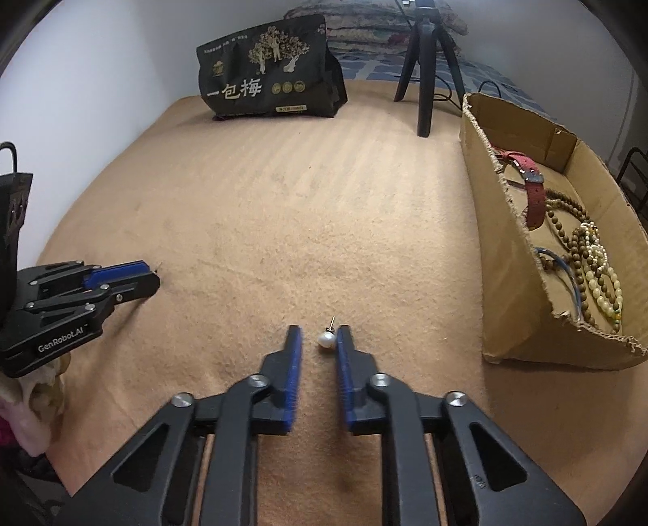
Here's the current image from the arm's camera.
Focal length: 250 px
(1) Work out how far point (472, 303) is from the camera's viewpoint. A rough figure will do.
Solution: 0.13 meters
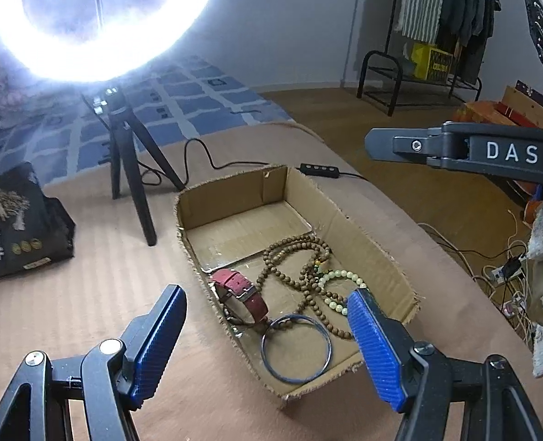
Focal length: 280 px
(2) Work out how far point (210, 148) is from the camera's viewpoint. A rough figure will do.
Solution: 0.53 meters
